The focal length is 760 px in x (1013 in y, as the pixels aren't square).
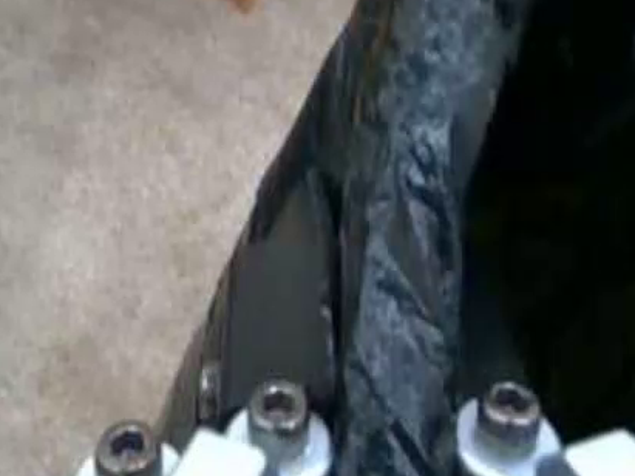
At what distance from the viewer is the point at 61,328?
583 mm

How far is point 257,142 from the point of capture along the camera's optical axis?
79.2 cm

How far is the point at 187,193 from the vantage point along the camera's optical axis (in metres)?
0.716

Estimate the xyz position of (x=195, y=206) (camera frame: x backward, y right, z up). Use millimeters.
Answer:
(-708, -115, 23)

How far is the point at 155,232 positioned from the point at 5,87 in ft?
0.654

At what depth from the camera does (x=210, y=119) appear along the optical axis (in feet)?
2.606

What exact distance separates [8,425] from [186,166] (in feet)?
0.920

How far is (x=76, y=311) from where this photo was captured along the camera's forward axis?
59.7 cm

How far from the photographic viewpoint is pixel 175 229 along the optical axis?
0.685 m

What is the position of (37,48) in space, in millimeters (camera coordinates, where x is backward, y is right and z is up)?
(-774, -292, 149)

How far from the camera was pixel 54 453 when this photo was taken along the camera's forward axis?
521mm

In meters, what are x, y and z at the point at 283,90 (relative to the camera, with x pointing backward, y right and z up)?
(-0.865, -0.038, 0.127)

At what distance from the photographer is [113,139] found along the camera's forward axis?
0.728 meters

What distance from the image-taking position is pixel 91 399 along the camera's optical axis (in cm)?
55.5
